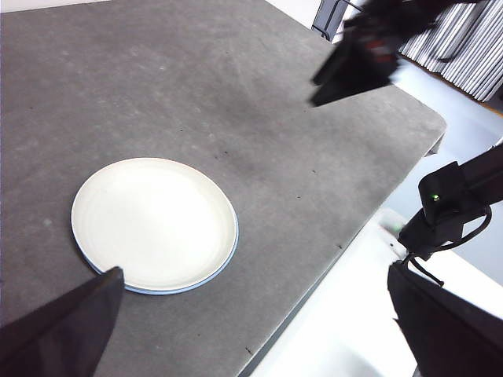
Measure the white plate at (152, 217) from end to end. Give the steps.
Physical size ≈ 20.9 cm
Edge pixels: (72, 226), (237, 226)
Apparent size = 237 − 72 = 165 px
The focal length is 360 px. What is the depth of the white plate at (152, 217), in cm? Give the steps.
Distance = focal length × physical size / apparent size = 360 × 20.9 / 165 = 45.6 cm
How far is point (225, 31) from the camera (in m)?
0.915
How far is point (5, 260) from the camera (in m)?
0.400
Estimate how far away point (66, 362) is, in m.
0.092
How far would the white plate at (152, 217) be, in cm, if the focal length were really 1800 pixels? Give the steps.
Distance = focal length × physical size / apparent size = 1800 × 20.9 / 165 = 228.0 cm
